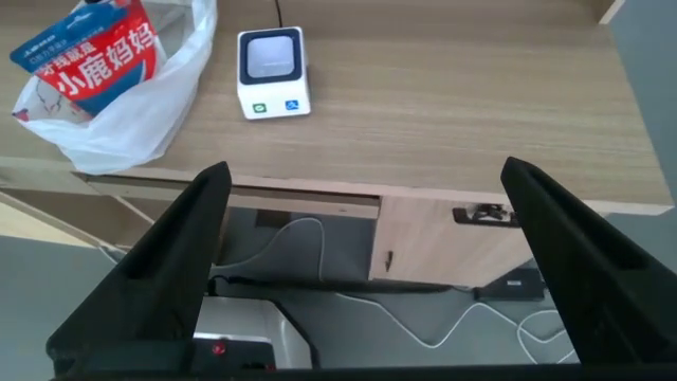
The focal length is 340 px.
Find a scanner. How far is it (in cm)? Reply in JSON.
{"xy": [275, 104], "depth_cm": 45.9}
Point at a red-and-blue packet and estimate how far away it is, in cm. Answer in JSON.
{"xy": [93, 64], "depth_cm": 40.1}
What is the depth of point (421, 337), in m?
1.05
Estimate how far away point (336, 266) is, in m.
1.05
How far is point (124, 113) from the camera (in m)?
0.41
